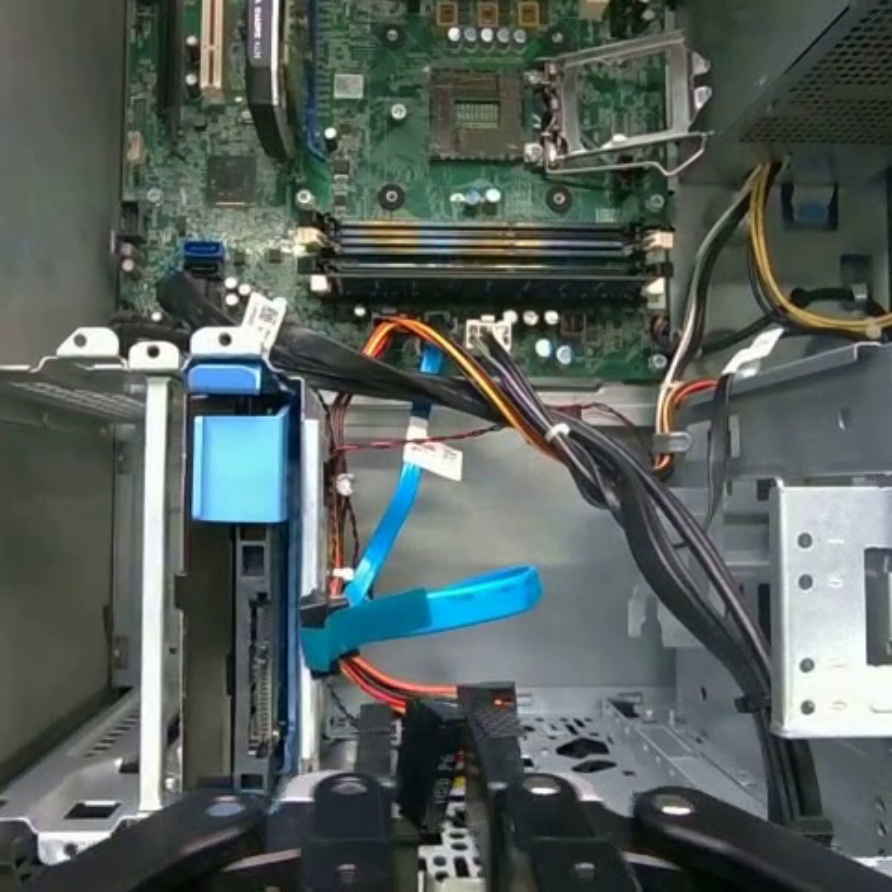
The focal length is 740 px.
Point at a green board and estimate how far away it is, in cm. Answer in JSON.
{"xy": [380, 65], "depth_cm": 33.1}
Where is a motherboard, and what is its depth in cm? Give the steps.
Pixel: (335, 157)
Opposite edges: (124, 185), (668, 190)
Size in the image = sqrt((668 - 124)**2 + (190 - 185)**2) = 544 px
True size ~ 24.3 cm
Depth = focal length * true size / size in the image = 740 * 24.3 / 544 = 33.1 cm
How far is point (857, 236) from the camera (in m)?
0.339
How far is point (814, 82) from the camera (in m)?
0.256
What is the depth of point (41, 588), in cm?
25.2
